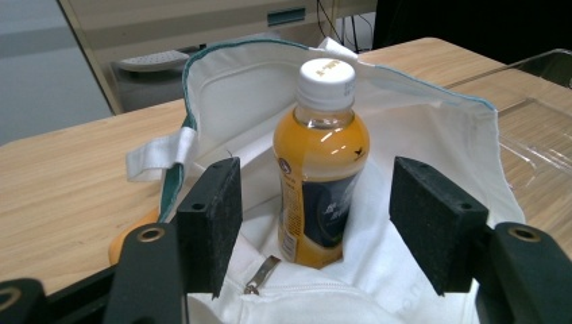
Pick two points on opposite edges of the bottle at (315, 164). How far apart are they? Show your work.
True span ≈ 5.0 cm
Opposite edges: (278, 164), (363, 164)
Apparent span = 363 - 278 = 85 px
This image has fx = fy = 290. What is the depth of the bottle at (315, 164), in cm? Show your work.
Distance from the camera = focal length · true span / apparent span = 290 · 5.0 / 85 = 17.1 cm
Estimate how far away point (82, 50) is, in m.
1.145
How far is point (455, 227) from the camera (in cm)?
7.0
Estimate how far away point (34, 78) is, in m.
1.108
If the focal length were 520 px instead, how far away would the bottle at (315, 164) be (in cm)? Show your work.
Distance from the camera = focal length · true span / apparent span = 520 · 5.0 / 85 = 30.6 cm
